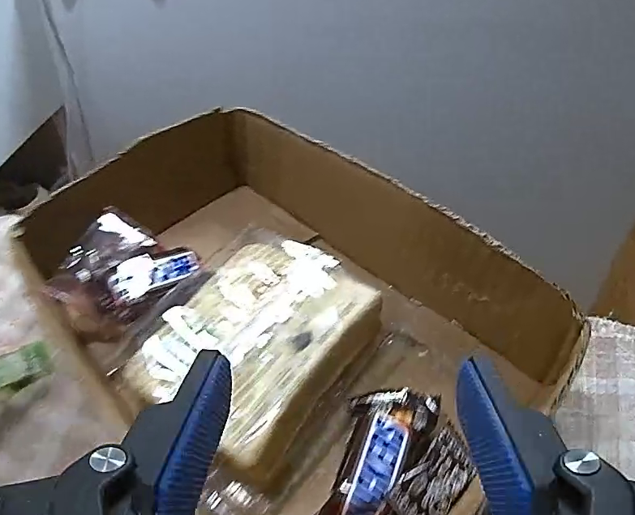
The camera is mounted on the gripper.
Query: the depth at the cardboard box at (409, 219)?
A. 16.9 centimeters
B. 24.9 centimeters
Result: B. 24.9 centimeters
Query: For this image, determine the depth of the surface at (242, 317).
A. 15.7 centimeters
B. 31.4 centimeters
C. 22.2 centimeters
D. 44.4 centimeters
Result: C. 22.2 centimeters
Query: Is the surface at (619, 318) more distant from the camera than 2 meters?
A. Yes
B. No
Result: B. No
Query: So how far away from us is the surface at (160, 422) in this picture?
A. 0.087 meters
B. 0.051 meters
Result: A. 0.087 meters
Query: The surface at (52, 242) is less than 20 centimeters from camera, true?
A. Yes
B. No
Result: B. No
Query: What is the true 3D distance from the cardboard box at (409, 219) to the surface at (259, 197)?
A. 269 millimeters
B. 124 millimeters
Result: B. 124 millimeters
